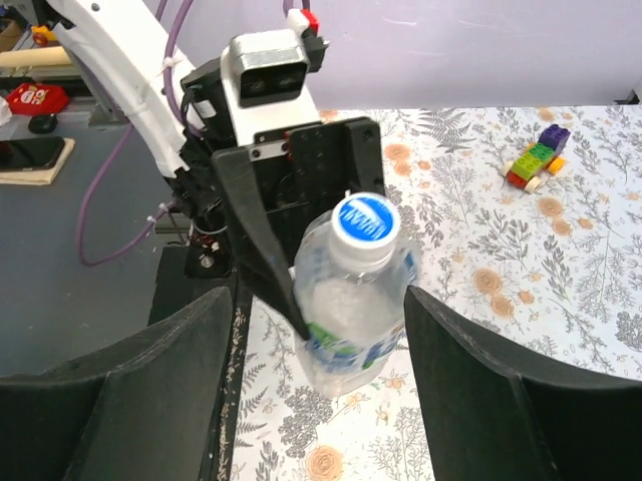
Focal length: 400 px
Question: The cap — how wide is it in reality in centimetres?
Answer: Roughly 2.7 cm

Question: Which has the lower depth value, the bottle or the green block located at x=527, y=165?
Answer: The bottle

